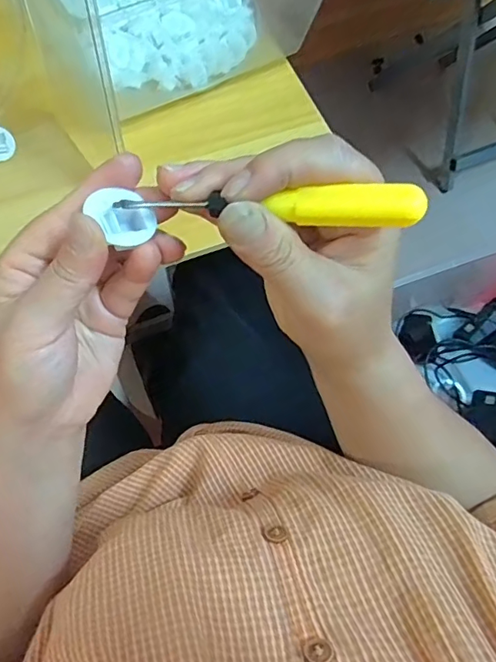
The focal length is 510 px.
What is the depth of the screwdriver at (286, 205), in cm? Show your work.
Opposite edges: (114, 205), (429, 205)
True size parallel to the image plane: about 13.1 cm
Size in the image = 429 - 114 = 315 px
Depth = focal length * true size / size in the image = 510 * 13.1 / 315 = 21.2 cm
